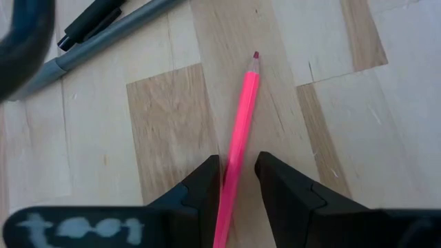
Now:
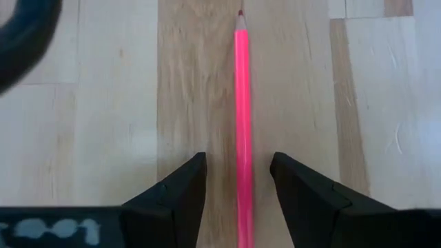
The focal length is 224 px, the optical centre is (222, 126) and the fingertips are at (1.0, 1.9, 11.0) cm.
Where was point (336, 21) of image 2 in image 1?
[303, 86]
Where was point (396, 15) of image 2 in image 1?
[368, 67]
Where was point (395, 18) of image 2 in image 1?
[367, 70]
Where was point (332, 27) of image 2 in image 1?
[300, 93]
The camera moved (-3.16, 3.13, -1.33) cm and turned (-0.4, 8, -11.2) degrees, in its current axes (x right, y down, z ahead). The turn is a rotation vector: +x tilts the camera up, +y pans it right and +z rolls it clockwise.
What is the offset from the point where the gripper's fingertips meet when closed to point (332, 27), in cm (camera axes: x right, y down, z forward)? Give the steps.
Same point in image 1: (300, 93)
Lens distortion: small
Without the rotation = (300, 93) rotated by (0.4, -8, 11.2) degrees = (271, 105)
Shift in y = 105 - 27 = 78 px
Pixels from centre = 105 - 126 = -21 px
Depth = (focal length * move down - pixels from centre * move ahead) / shift = (224 * 3.13 - (-21) * (-1.33)) / 78 = (701.12 - 27.93) / 78 = 673.19 / 78 = 8.6 cm
Right of the camera = (x - centre x) * depth / focal length = (332 - 222) * 8.6 / 224 = 4.2 cm
Down from the camera = (y - centre y) * depth / focal length = (27 - 126) * 8.6 / 224 = -3.8 cm
Offset = (right, down, depth) - fingertips = (4.2, -3.8, 8.6) - (1.0, 1.9, 11.0) = (3.2, -5.7, -2.4) cm
Between the fingers? no
